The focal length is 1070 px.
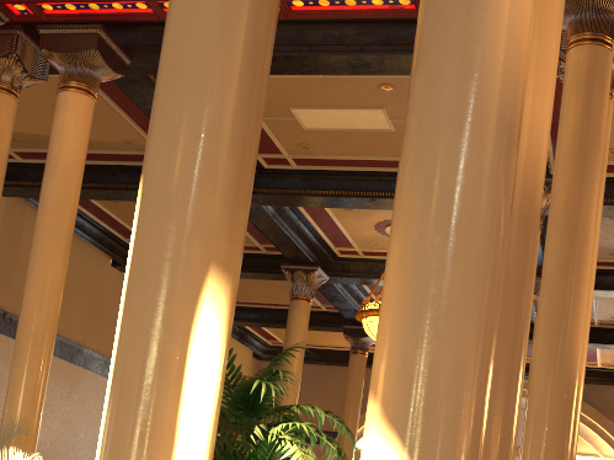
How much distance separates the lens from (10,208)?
16.1 meters

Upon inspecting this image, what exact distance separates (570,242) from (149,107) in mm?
5779

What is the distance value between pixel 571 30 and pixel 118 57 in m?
4.48

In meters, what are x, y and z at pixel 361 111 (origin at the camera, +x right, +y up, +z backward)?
(0.58, 1.27, -12.18)

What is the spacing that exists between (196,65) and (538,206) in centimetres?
137

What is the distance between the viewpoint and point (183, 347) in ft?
10.4

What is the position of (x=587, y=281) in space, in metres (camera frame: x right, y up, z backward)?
(2.05, -0.37, -7.80)

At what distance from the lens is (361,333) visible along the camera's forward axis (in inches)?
825

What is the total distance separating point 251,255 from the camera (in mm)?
18174

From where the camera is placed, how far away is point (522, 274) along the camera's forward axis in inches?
152

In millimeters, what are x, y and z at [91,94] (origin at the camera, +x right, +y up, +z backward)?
(-2030, 1233, -10564)

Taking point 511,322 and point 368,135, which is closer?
point 511,322

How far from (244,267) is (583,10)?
35.0ft

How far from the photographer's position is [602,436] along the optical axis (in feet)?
76.9

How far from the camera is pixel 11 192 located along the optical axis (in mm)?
15714

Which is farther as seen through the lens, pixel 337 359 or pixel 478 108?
pixel 337 359

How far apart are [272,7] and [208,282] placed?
93 centimetres

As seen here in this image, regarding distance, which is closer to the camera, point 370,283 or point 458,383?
point 458,383

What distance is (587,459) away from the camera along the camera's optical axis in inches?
926

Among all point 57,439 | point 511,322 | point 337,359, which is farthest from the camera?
point 337,359

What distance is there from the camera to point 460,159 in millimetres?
3093

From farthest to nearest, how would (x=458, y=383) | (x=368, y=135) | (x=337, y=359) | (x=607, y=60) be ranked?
1. (x=337, y=359)
2. (x=368, y=135)
3. (x=607, y=60)
4. (x=458, y=383)

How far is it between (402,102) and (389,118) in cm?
46
